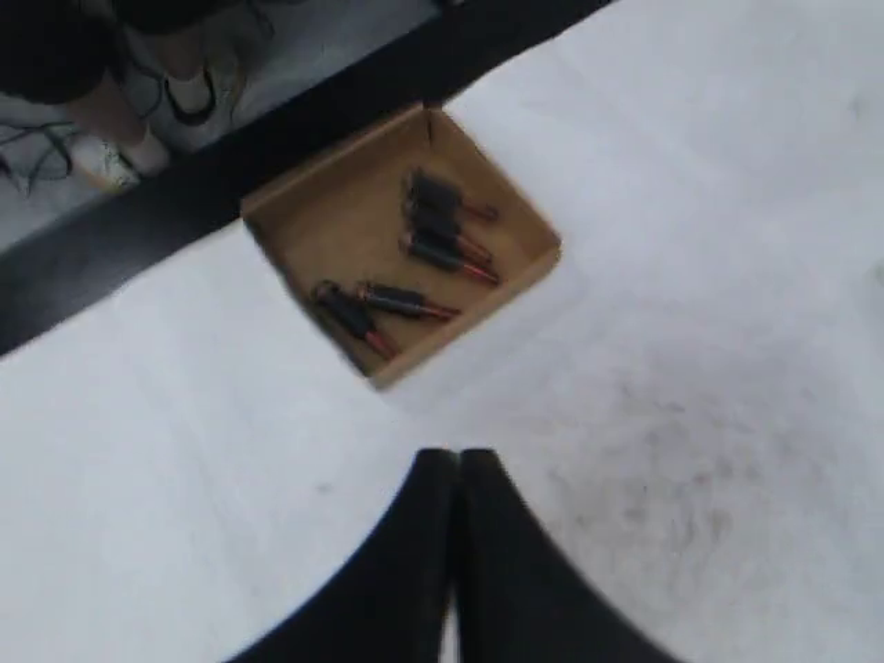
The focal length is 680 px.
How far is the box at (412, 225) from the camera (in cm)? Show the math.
Real span ≈ 16.6 cm
Edge pixels: (301, 304), (495, 167)
Span in pixels = √((495 - 301)² + (304 - 167)²) = 237 px
Distance = focal length · real span / span in pixels = 680 · 16.6 / 237 = 47.6 cm
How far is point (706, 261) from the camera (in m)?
0.476
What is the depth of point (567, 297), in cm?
46.8
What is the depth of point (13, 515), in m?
0.423
